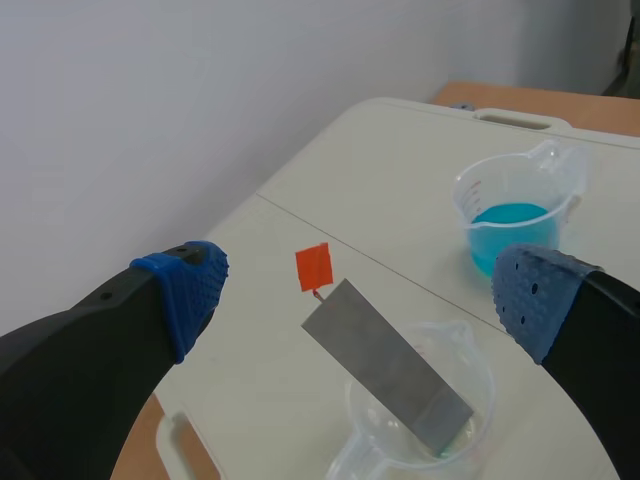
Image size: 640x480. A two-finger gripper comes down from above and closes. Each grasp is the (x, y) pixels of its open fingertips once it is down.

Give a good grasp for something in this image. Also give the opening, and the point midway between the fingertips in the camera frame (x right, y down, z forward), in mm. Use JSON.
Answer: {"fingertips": [[295, 302], [354, 263]], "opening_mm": 53, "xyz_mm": [1, 26, 296]}

